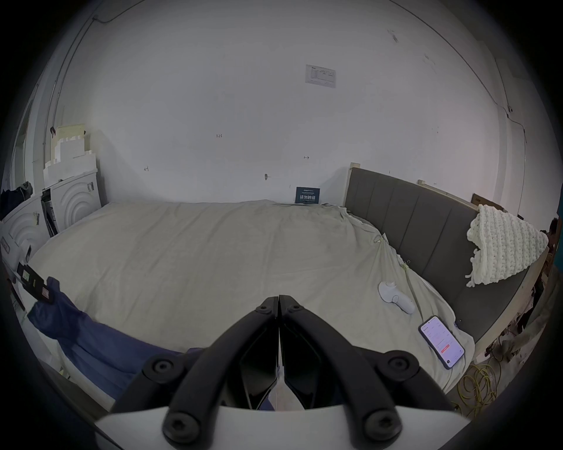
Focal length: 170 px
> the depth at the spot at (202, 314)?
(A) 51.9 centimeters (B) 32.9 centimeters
(B) 32.9 centimeters
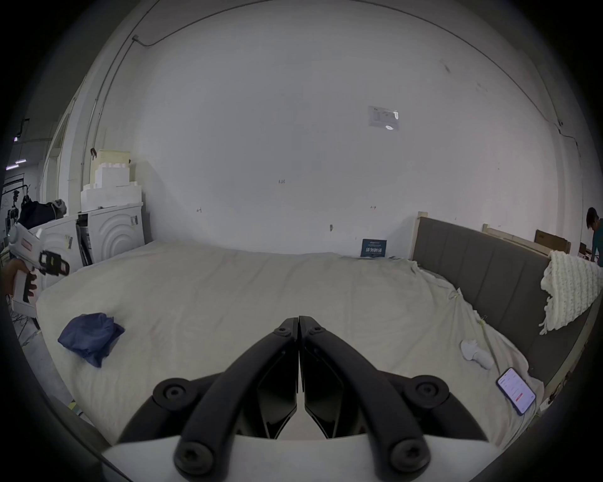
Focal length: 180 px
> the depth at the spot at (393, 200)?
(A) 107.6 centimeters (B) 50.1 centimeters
(A) 107.6 centimeters
